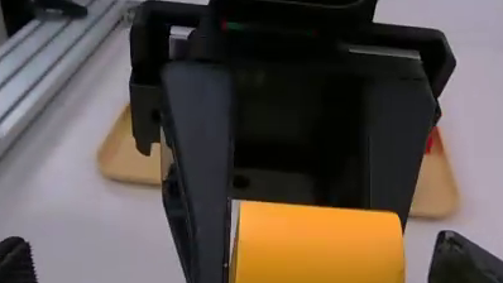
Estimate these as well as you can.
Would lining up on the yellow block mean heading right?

yep

